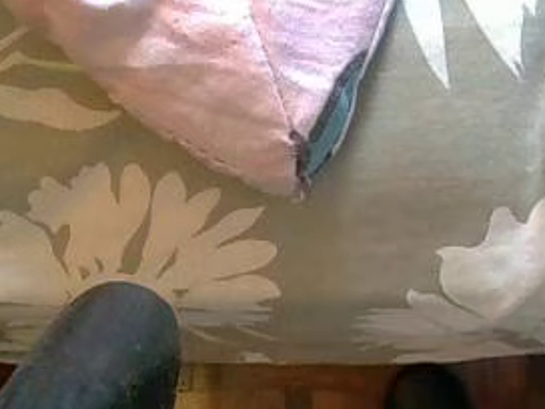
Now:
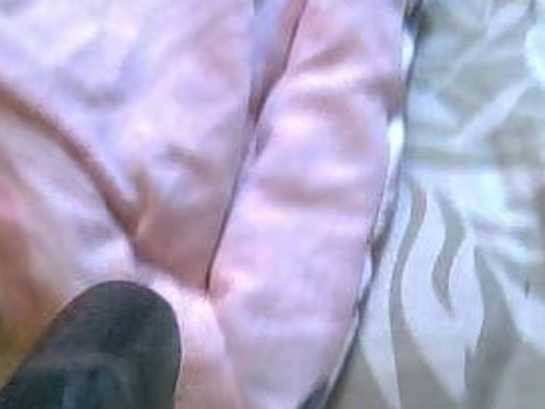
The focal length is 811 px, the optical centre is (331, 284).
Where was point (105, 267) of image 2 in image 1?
out of view
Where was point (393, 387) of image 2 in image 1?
[440, 51]
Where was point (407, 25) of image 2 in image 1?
out of view
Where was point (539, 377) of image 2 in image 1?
out of view
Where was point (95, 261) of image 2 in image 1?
out of view
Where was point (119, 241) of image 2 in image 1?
out of view
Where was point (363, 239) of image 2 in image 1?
out of view
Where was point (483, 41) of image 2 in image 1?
out of view
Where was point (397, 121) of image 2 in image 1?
out of view
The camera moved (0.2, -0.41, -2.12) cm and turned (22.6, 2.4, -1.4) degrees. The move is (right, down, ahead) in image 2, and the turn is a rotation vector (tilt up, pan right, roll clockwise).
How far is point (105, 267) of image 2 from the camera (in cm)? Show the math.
Same point in image 1: out of view, so can't triangulate
Depth by eye ≈ 22.5 cm
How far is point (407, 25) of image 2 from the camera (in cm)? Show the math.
Same point in image 1: out of view, so can't triangulate
Depth by eye ≈ 30.1 cm
